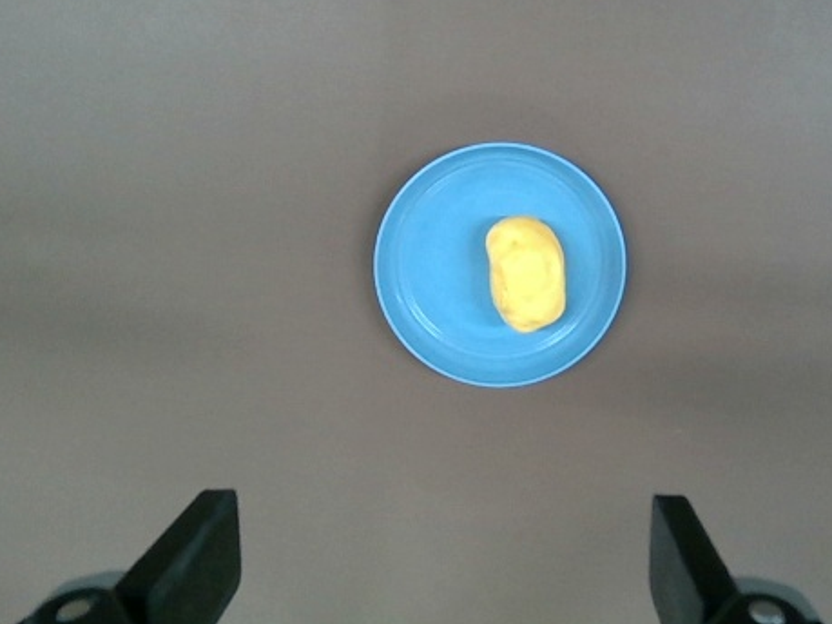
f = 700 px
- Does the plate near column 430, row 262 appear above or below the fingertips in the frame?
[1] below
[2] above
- 2
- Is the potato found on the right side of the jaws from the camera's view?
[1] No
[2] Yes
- 2
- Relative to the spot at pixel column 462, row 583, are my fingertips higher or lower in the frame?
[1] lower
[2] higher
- 2
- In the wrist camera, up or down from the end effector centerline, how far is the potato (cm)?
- up 1.2cm
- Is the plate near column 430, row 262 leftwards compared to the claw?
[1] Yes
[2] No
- 1
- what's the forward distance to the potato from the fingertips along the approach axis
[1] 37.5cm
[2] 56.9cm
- 1
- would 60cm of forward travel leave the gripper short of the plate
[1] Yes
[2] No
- 2
